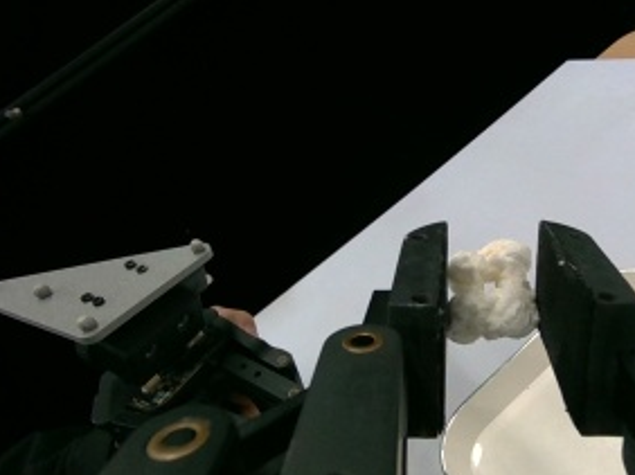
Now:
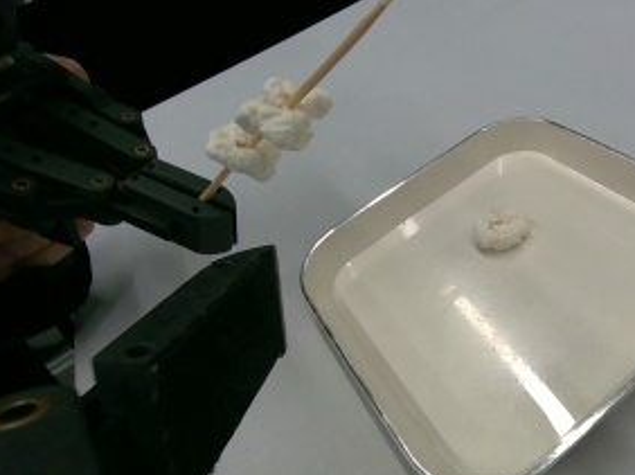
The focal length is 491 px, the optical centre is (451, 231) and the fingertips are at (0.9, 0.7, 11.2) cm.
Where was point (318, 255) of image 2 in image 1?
[452, 435]
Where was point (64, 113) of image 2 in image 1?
[237, 369]
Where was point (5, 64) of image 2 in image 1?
[199, 337]
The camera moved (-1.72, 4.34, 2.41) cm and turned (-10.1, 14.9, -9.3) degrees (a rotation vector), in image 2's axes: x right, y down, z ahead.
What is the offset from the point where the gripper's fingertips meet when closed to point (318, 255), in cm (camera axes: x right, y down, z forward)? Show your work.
In image 1: (452, 435)
Lens distortion: small
Without the rotation = (452, 435) rotated by (10.1, -14.9, 9.3) degrees = (299, 333)
Disparity in y = 333 − 255 = 78 px
Pixels from centre = 333 − 231 = 102 px
Depth = (focal length × move down − pixels from centre × move ahead) / disparity = (491 × 4.34 − 102 × 2.41) / 78 = (2130.94 − 245.82) / 78 = 1885.12 / 78 = 24.2 cm
Right of the camera = (x − centre x) × depth / focal length = (318 − 451) × 24.2 / 491 = -6.6 cm
Down from the camera = (y − centre y) × depth / focal length = (255 − 231) × 24.2 / 491 = 1.2 cm
Offset = (right, down, depth) − fingertips = (-6.6, 1.2, 24.2) − (0.9, 0.7, 11.2) = (-7.5, 0.5, 13.0) cm
Between the fingers? no
